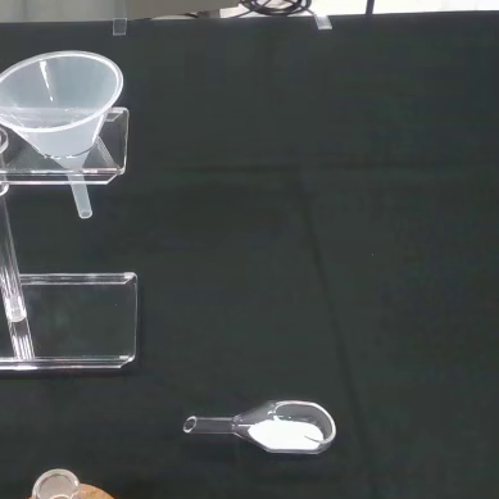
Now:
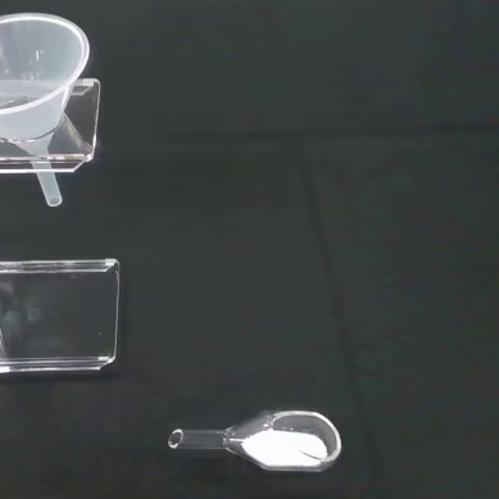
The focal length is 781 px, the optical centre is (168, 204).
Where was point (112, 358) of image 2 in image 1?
[132, 357]
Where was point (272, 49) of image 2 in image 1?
[273, 92]
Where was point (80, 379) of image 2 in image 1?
[103, 375]
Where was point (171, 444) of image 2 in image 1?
[185, 429]
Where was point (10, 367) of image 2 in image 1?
[41, 365]
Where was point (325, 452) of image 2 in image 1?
[321, 437]
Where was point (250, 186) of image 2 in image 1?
[254, 211]
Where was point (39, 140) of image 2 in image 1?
[76, 157]
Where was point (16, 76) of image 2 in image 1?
[59, 103]
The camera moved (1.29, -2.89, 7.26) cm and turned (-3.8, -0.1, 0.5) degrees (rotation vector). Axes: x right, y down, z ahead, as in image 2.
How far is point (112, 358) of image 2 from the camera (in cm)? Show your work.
Match in image 1: (132, 357)
Lens distortion: small
Corrected for the turn = (132, 357) rotated by (3.8, 0.1, -0.5) degrees = (135, 304)
Shift in y = 304 - 358 = -54 px
Pixels from centre = 304 - 204 = 100 px
Depth = (focal length × move down - pixels from centre × move ahead) / shift = (781 × (-2.89) - 100 × 7.26) / (-54) = (-2257.09 - 726) / (-54) = -2983.09 / (-54) = 55.2 cm
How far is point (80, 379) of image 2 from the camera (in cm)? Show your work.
Match in image 1: (103, 375)
Lens distortion: small
Corrected for the turn = (103, 375) rotated by (3.8, 0.1, -0.5) degrees = (106, 322)
Shift in y = 322 - 379 = -57 px
Pixels from centre = 322 - 204 = 118 px
Depth = (focal length × move down - pixels from centre × move ahead) / shift = (781 × (-2.89) - 118 × 7.26) / (-57) = (-2257.09 - 856.68) / (-57) = -3113.77 / (-57) = 54.6 cm
